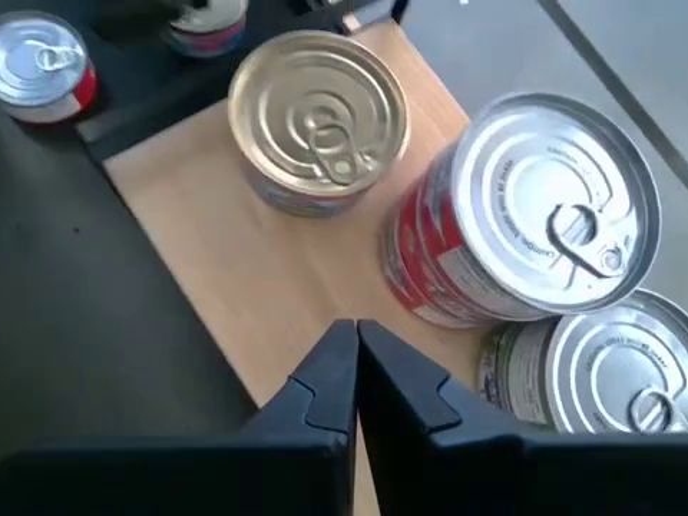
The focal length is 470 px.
gold-lidded tin visible: yes
camera depth of the surface at [588, 334]: 202 mm
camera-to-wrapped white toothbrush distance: wrapped white toothbrush not found
